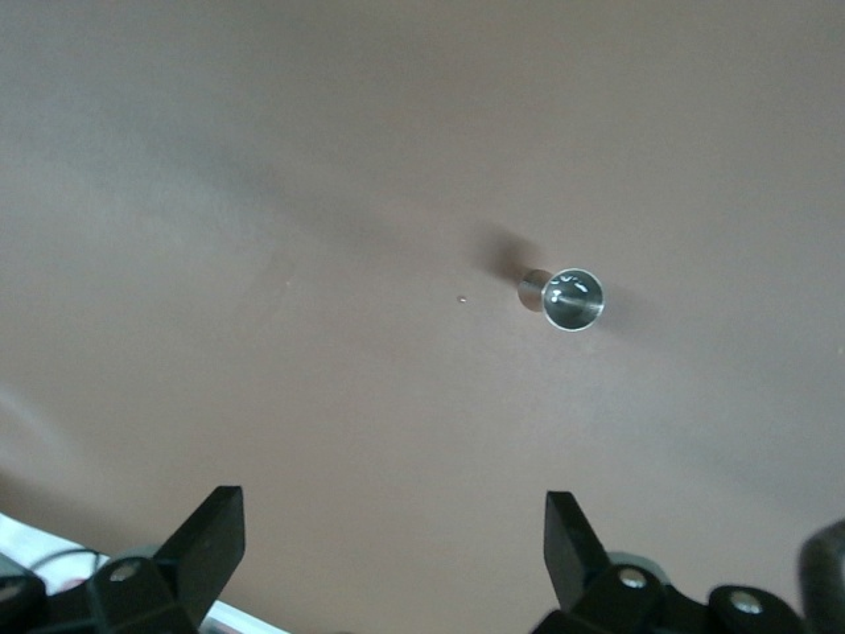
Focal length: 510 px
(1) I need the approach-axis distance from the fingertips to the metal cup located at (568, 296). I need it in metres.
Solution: 0.239
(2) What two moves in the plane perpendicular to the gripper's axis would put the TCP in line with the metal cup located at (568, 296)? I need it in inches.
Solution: right by 4.7 and up by 2.4
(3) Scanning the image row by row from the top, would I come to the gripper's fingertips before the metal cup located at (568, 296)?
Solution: no
